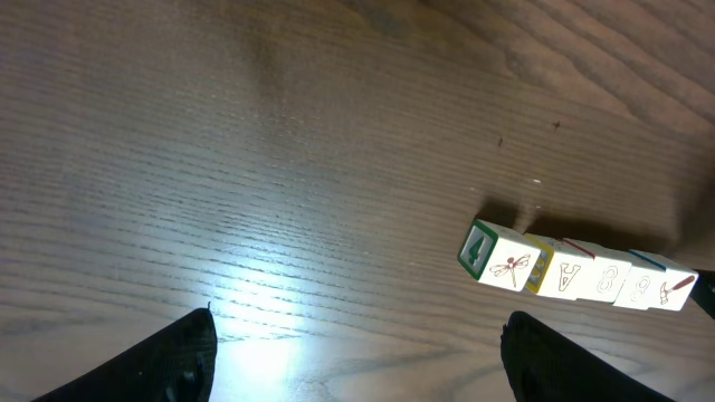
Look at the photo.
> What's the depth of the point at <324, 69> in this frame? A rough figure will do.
18 cm.
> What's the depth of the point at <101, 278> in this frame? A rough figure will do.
19 cm.
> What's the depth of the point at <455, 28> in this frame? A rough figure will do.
19 cm.
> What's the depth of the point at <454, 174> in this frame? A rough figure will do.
21 cm.
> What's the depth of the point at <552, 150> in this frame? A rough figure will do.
22 cm.
